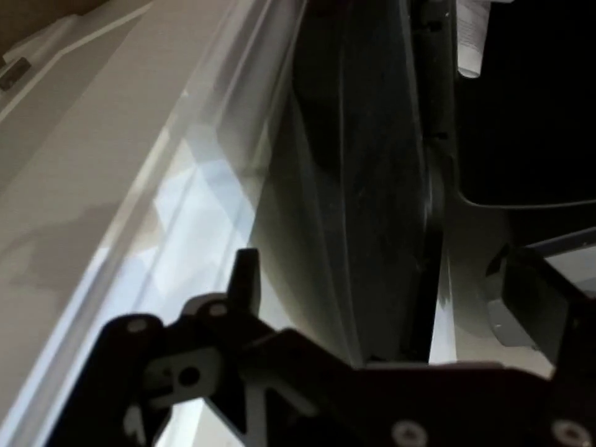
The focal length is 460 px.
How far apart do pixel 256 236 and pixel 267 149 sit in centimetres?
5.8

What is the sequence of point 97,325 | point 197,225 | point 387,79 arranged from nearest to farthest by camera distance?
point 97,325 → point 197,225 → point 387,79

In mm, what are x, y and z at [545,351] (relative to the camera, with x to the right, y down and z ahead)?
(74, 38, 135)

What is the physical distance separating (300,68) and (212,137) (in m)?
0.067

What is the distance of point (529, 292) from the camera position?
14.4 centimetres

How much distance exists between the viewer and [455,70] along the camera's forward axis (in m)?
0.423

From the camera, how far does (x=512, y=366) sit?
2.338 ft

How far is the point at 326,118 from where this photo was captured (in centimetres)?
18.4

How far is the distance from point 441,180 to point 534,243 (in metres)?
0.151

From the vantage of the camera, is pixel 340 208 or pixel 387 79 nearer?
pixel 340 208

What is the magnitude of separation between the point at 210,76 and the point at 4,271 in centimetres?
13.8

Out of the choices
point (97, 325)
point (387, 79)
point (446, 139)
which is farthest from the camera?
point (446, 139)

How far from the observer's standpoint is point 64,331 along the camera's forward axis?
14.8 cm

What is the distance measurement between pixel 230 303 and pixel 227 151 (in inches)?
5.24

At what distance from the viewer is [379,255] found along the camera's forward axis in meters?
0.413

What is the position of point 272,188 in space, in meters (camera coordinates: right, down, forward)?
(-0.015, -0.020, 0.265)

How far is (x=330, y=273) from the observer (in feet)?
0.739

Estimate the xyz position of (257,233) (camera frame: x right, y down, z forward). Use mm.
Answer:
(-21, 5, 240)

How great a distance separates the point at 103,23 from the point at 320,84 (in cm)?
80.8

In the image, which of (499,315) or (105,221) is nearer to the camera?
(105,221)

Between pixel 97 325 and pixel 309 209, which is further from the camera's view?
pixel 309 209

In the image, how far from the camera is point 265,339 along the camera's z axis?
0.096m

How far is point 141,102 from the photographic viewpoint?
9.89 inches
